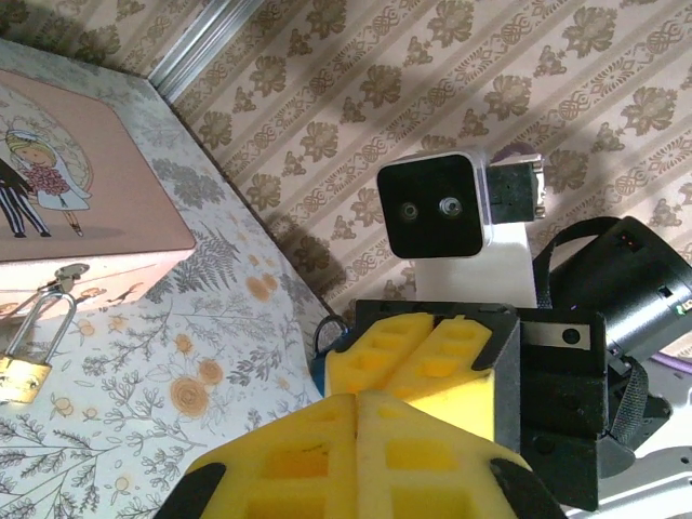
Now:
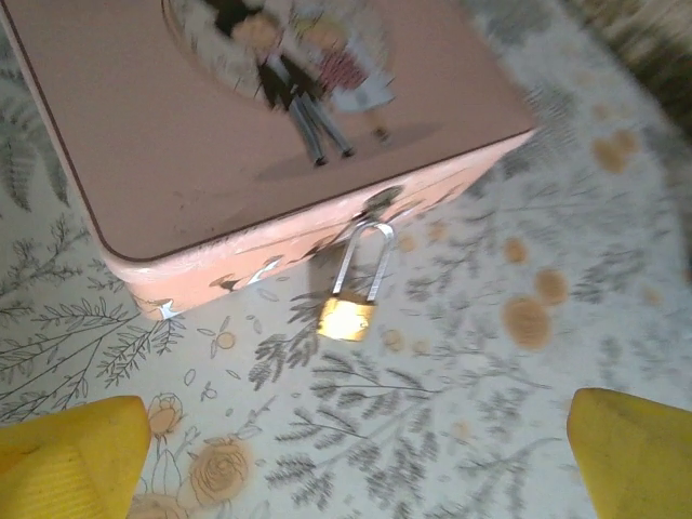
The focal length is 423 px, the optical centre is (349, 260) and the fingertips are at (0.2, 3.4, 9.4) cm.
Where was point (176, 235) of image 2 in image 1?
out of view
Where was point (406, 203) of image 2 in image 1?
[90, 288]
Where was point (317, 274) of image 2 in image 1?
out of view
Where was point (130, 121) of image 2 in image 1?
out of view
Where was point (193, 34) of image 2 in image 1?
out of view
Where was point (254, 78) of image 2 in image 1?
out of view
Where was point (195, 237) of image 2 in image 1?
out of view
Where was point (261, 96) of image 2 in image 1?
out of view
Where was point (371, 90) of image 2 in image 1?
[70, 199]
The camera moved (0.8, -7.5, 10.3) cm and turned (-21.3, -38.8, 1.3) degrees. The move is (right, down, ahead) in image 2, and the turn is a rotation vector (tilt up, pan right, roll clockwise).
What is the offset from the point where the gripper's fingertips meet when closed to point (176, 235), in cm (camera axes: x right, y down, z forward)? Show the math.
In image 1: out of view, so can't triangulate
Depth: about 15.7 cm
Right of the camera = (x - centre x) * depth / focal length = (176 - 349) * 15.7 / 423 = -6.4 cm
Down from the camera = (y - centre y) * depth / focal length = (235 - 260) * 15.7 / 423 = -0.9 cm
From the fingertips = (right, down, depth) - fingertips = (-6.4, -0.9, 15.7) - (0.2, 3.4, 9.4) = (-6.6, -4.3, 6.3) cm
Between the fingers? no
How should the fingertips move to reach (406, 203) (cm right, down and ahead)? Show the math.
In image 1: (90, 288)
Lens distortion: small
With the camera's turn undone = (90, 288) rotated by (21.3, 38.8, -1.3) degrees = (402, 130)
Shift in y = 130 - 203 = -73 px
Pixels from centre = 130 - 260 = -130 px
Depth = (focal length * move down - pixels from centre * move ahead) / shift = (423 * (-7.5) - (-130) * 10.3) / (-73) = (-3172.5 - (-1339)) / (-73) = -1833.5 / (-73) = 25.1 cm
Right of the camera = (x - centre x) * depth / focal length = (406 - 349) * 25.1 / 423 = 3.4 cm
Down from the camera = (y - centre y) * depth / focal length = (203 - 260) * 25.1 / 423 = -3.4 cm
From the fingertips = (right, down, depth) - fingertips = (3.4, -3.4, 25.1) - (0.2, 3.4, 9.4) = (3.2, -6.8, 15.7) cm
Between the fingers? no
